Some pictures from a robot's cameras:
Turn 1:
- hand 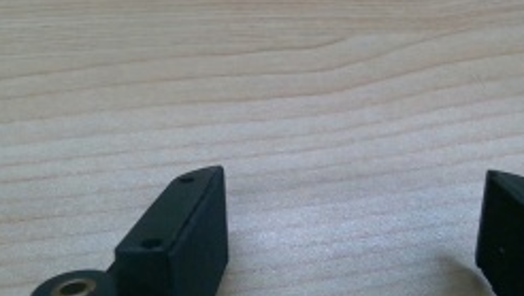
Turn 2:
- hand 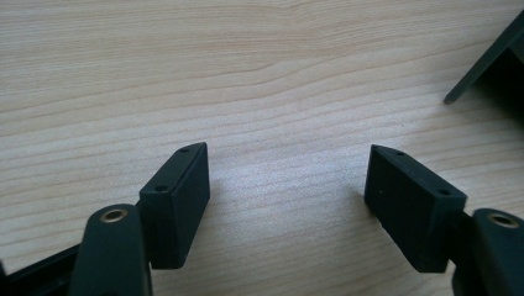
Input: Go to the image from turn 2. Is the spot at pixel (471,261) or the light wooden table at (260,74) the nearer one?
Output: The spot at pixel (471,261)
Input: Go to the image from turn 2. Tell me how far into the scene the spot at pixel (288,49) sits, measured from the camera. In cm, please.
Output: 14.9 cm
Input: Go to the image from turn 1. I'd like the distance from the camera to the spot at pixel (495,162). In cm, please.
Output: 12.0 cm
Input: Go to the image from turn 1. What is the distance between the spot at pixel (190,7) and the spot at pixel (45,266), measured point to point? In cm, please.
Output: 9.1 cm
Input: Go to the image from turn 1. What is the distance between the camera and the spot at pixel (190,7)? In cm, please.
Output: 15.7 cm
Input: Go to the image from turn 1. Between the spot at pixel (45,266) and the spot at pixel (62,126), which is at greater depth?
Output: The spot at pixel (62,126)
